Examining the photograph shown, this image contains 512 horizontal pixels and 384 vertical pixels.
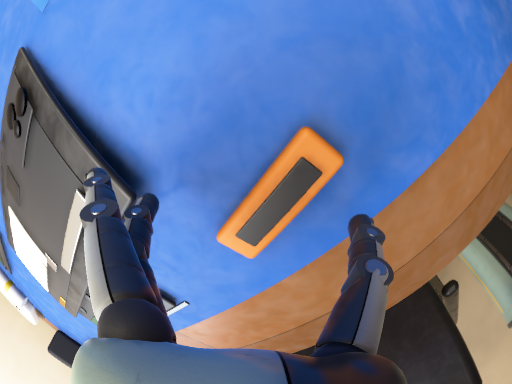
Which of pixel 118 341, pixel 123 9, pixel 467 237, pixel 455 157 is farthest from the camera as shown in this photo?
pixel 467 237

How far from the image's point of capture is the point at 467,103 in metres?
0.126

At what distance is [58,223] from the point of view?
0.172 m

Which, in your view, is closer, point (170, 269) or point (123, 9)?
point (123, 9)

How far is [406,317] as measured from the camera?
16.66 inches

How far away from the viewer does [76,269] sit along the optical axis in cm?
20.7

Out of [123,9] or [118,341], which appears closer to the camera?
[118,341]

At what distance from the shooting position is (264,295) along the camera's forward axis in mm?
257

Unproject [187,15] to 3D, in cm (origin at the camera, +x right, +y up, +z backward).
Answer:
(-5.2, 13.5, -11.3)

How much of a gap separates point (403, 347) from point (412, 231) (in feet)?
1.535

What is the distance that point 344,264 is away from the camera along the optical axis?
23.0cm

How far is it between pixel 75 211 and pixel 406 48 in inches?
13.46

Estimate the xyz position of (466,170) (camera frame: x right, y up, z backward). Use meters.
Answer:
(0.270, 0.028, -0.168)

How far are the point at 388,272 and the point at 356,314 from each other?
0.034 meters

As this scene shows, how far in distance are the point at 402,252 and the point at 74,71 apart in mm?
437

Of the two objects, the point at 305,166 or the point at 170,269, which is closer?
the point at 305,166

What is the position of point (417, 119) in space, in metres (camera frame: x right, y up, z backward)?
(0.148, 0.066, -0.143)

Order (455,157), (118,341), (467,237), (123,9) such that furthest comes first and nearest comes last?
(467,237)
(455,157)
(123,9)
(118,341)

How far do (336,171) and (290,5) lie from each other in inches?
5.37

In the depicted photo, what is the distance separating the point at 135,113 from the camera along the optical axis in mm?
148

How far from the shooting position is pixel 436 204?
0.625 feet

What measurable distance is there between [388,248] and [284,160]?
0.187m

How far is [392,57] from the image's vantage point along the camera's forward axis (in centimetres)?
12.1
